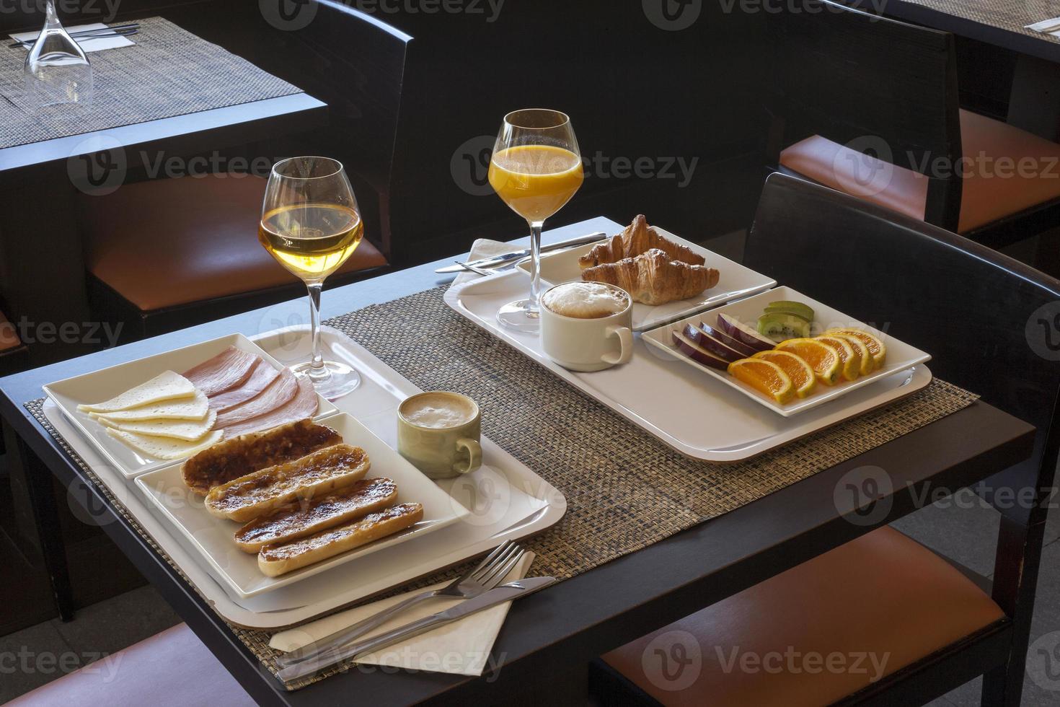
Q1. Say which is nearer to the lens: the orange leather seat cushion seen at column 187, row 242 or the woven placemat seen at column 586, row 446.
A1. The woven placemat is closer.

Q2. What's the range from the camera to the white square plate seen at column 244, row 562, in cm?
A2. About 119.9 centimeters from the camera.

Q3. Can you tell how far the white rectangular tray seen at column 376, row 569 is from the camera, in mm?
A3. Estimated at 1215 millimeters.

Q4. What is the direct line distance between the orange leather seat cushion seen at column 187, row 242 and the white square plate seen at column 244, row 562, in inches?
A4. About 45.6 inches, straight-line.

